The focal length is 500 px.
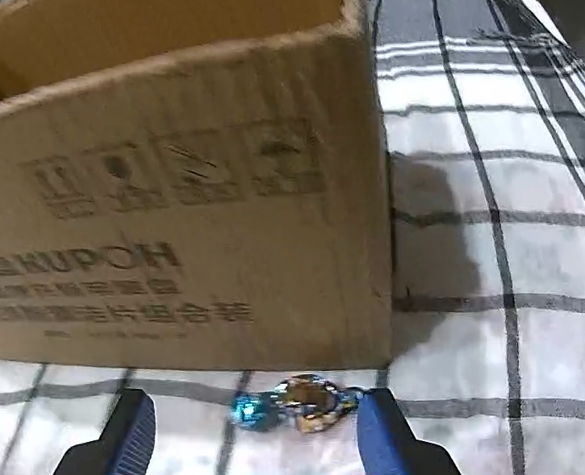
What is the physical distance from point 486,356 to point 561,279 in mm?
58

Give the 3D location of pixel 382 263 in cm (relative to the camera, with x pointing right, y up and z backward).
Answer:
(2.8, -0.8, -15.2)

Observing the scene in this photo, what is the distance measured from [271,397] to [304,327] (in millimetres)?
36

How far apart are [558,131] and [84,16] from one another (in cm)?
29.7

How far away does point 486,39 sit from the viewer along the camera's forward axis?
38.8cm

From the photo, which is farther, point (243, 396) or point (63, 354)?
point (63, 354)

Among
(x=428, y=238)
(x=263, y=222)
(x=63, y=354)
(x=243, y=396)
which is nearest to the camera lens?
(x=263, y=222)

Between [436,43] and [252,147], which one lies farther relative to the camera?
[436,43]

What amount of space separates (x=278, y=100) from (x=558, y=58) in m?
0.352

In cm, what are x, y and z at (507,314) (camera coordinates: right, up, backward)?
(9.9, -3.4, -21.1)

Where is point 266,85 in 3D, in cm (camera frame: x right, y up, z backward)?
(-0.5, 3.3, -10.5)

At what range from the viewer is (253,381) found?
8.47 inches

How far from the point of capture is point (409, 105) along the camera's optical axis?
33.7cm

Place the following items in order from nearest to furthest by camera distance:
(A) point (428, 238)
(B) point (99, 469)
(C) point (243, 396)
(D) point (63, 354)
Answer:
1. (B) point (99, 469)
2. (C) point (243, 396)
3. (D) point (63, 354)
4. (A) point (428, 238)

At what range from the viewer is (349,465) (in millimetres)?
180

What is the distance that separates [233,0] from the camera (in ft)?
0.748

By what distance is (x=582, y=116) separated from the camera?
297 millimetres

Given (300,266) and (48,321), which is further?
(48,321)

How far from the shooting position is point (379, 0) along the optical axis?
1.583ft

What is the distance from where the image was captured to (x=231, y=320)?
0.591ft

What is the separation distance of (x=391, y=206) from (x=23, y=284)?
191 millimetres

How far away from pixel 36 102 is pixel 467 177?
0.235m

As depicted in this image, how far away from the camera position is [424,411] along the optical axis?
189 mm
